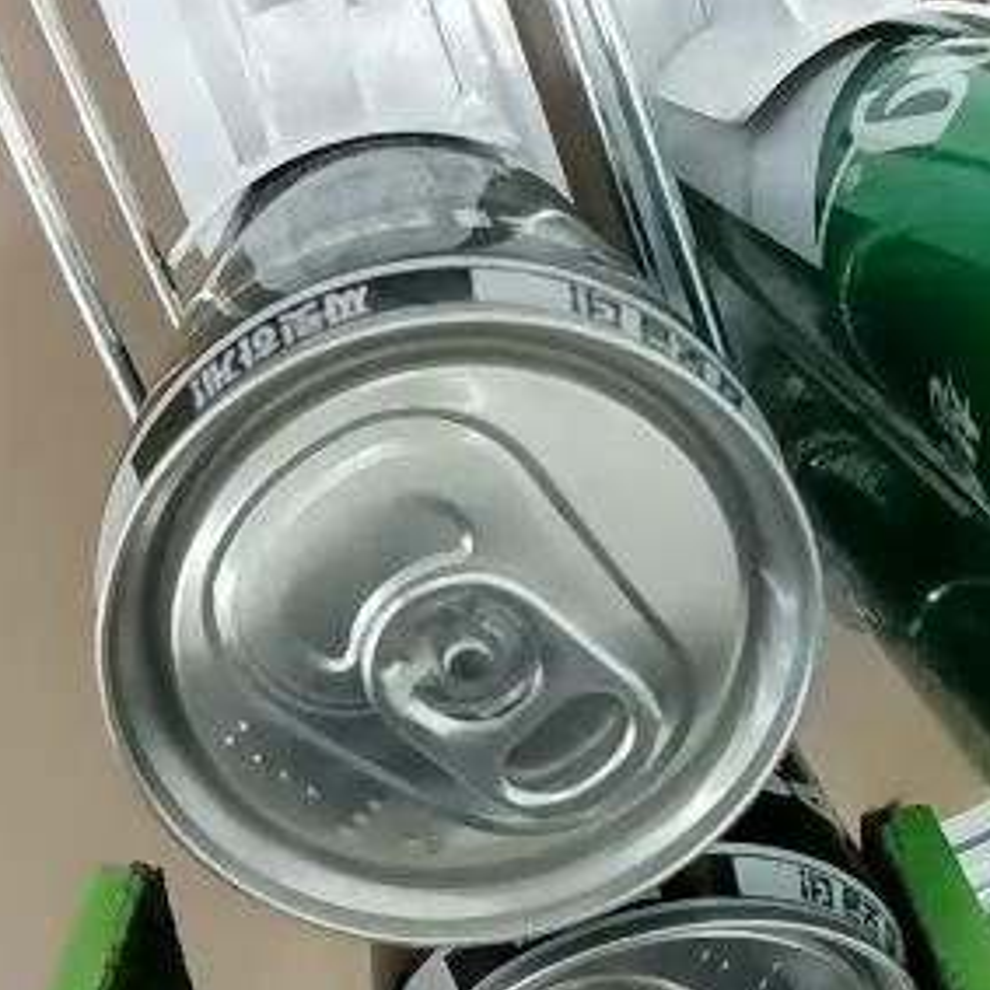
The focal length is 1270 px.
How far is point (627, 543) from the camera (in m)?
0.090
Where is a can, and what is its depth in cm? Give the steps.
Pixel: (460, 571)
Opposite edges: (149, 405), (787, 739)
Apparent span = sqrt((787 - 149)**2 + (739 - 405)**2) = 720 px
Actual span ~ 5.4 cm
Distance = focal length * actual span / apparent span = 1270 * 5.4 / 720 = 9.5 cm
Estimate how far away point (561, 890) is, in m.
0.101
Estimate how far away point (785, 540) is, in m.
0.092
